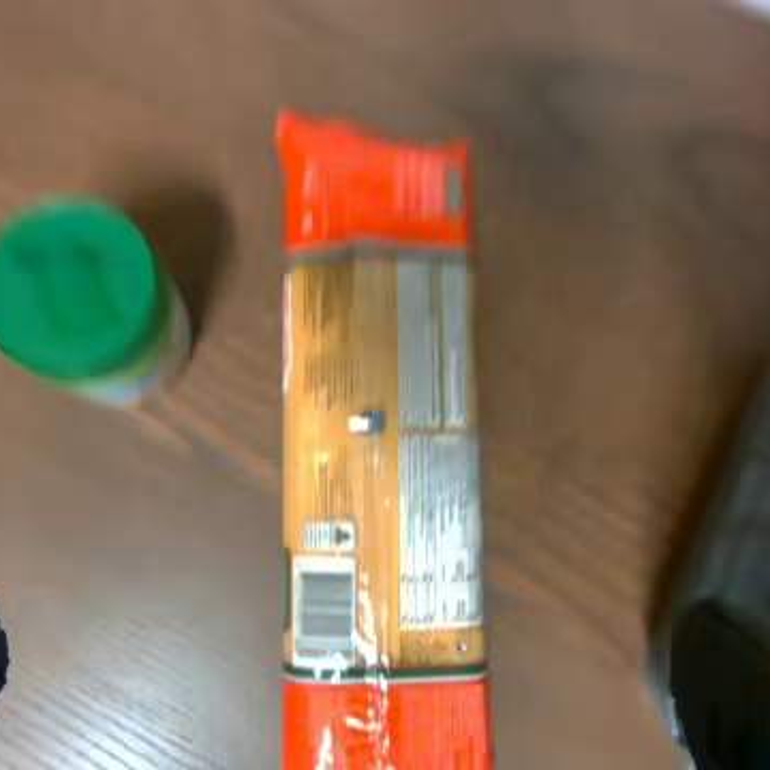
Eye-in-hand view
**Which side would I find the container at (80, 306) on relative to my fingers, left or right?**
Left.

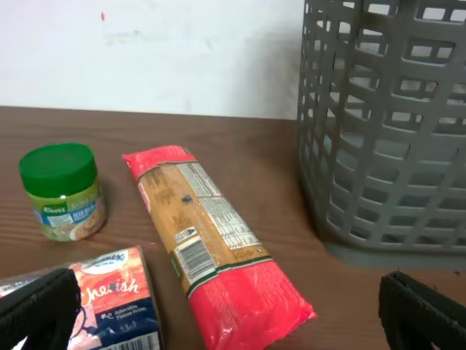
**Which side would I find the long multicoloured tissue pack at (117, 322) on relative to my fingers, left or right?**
Left.

